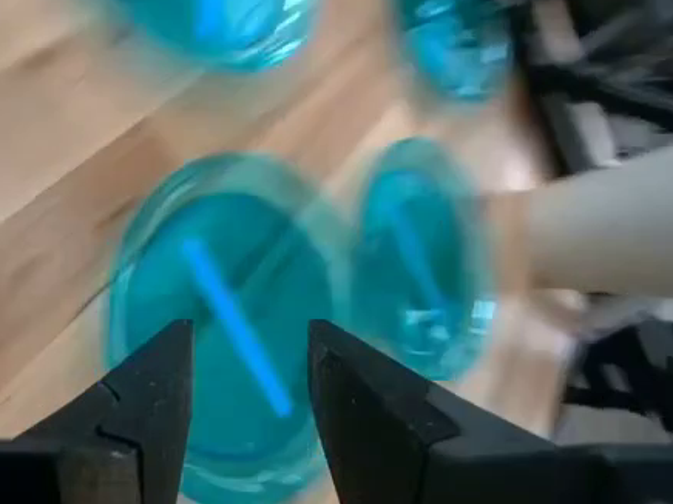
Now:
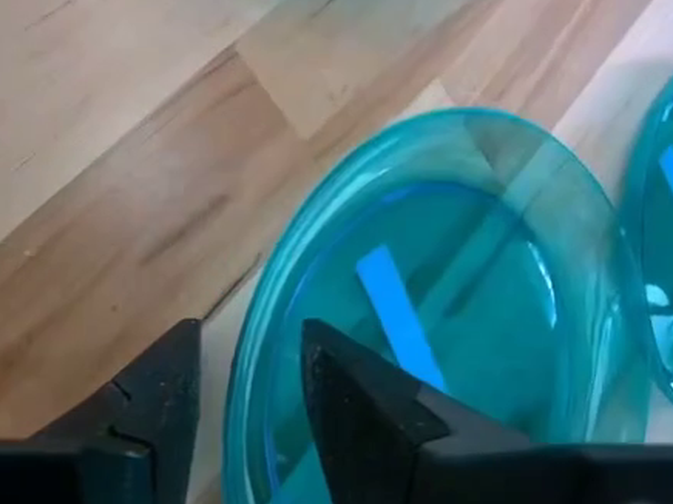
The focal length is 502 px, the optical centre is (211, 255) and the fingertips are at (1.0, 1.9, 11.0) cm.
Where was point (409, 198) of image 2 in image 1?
[225, 203]
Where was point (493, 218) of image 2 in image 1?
[292, 229]
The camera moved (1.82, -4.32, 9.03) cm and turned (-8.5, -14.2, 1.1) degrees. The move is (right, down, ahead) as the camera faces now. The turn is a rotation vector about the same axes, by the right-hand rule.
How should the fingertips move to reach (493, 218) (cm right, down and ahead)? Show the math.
In image 1: (292, 229)
Lens distortion: small
Without the rotation = (292, 229) rotated by (8.5, 14.2, -1.1) degrees = (430, 145)
Shift in y = 145 − 218 = -73 px
Pixels from centre = 145 − 255 = -110 px
Depth = (focal length × move down − pixels from centre × move ahead) / shift = (502 × (-4.32) − (-110) × 9.03) / (-73) = (-2168.64 − (-993.3)) / (-73) = -1175.34 / (-73) = 16.1 cm
Right of the camera = (x − centre x) × depth / focal length = (493 − 211) × 16.1 / 502 = 9.0 cm
Down from the camera = (y − centre y) × depth / focal length = (218 − 255) × 16.1 / 502 = -1.2 cm
Offset = (right, down, depth) − fingertips = (9.0, -1.2, 16.1) − (1.0, 1.9, 11.0) = (8.0, -3.1, 5.1) cm
Between the fingers? no
